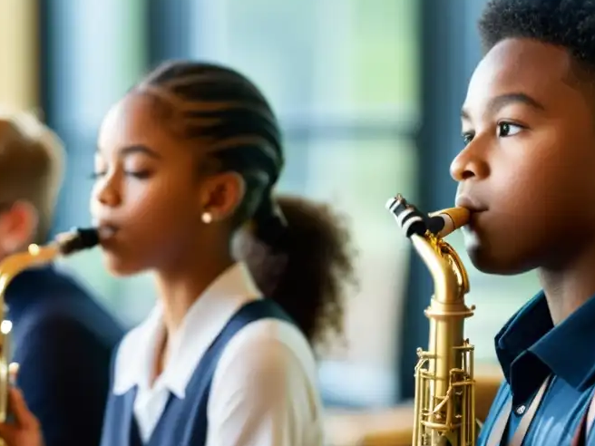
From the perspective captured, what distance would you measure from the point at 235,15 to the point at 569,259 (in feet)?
9.78

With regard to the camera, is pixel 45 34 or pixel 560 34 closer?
pixel 560 34

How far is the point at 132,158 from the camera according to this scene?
5.00ft

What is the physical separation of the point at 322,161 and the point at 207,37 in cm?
77

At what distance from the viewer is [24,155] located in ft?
7.19

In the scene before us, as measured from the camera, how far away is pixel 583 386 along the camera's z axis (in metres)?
1.03

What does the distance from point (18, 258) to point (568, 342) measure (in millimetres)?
969

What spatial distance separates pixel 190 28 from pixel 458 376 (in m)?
3.06

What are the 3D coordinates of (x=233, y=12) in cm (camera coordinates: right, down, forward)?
(-21, -70, 394)

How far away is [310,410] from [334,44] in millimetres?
2152

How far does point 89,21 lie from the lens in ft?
14.1

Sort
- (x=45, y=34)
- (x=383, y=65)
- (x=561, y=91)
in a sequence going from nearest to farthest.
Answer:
(x=561, y=91), (x=383, y=65), (x=45, y=34)

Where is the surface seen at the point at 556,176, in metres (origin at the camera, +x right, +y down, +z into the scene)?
(0.23, -0.04, 1.04)

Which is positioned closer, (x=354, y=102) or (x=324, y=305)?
(x=324, y=305)

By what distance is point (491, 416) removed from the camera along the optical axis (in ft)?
4.01

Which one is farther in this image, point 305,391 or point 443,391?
point 305,391

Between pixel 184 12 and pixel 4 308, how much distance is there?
2.47m

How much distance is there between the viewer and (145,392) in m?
1.60

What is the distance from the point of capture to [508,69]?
1.09 m

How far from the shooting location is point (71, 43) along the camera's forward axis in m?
4.32

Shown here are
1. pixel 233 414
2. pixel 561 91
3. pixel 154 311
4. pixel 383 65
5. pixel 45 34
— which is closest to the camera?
pixel 561 91

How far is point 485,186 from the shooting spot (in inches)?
42.5

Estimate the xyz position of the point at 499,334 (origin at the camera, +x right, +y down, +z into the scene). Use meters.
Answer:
(0.20, 0.11, 1.19)
